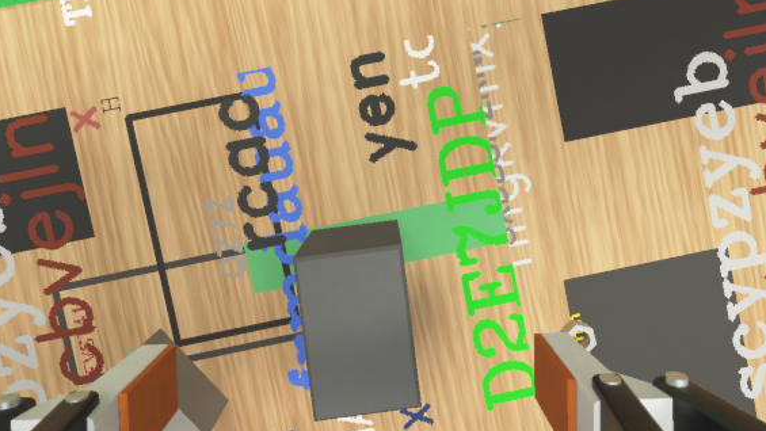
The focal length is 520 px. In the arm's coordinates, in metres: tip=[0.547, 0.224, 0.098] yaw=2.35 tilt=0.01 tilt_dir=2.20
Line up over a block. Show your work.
Block: pixel (357, 321)
Spot straight below the gripper: (360, 333)
Gap right in the picture: about -0.001 m
Gap up in the picture: about 0.004 m
Picture right, in the arm's axes = (cos(yaw), sin(yaw)) = (cos(2.35), sin(2.35)) = (-0.703, 0.711)
Picture up, in the arm's axes = (-sin(yaw), cos(yaw)) = (-0.711, -0.703)
Move = gap right * picture right + gap up * picture up = -0.001 * (-0.703, 0.711) + 0.004 * (-0.711, -0.703) = (-0.002, -0.004) m
New position = tip + move = (0.547, 0.224) + (-0.002, -0.004) = (0.545, 0.220) m
Length of the move = sqrt((-0.002)^2 + (-0.004)^2) = 0.004 m
Already lined up (within 0.02 m)? 0.004 < 0.02, so yes
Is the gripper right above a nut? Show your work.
Nut: pixel (583, 327)
Spot straight below the gripper: (360, 333)
Gap right in the picture: about 0.096 m
Gap up in the picture: about -0.019 m
Picture right, in the arm's axes = (cos(yaw), sin(yaw)) = (cos(2.35), sin(2.35)) = (-0.703, 0.711)
Picture up, in the arm's axes = (-sin(yaw), cos(yaw)) = (-0.711, -0.703)
Move = gap right * picture right + gap up * picture up = 0.096 * (-0.703, 0.711) + (-0.019) * (-0.711, -0.703) = (-0.054, 0.082) m
New position = tip + move = (0.547, 0.224) + (-0.054, 0.082) = (0.493, 0.306) m
Length of the move = sqrt((-0.054)^2 + 0.082^2) = 0.098 m
Lined up (within 0.02 m)? 0.098 >= 0.02, so no
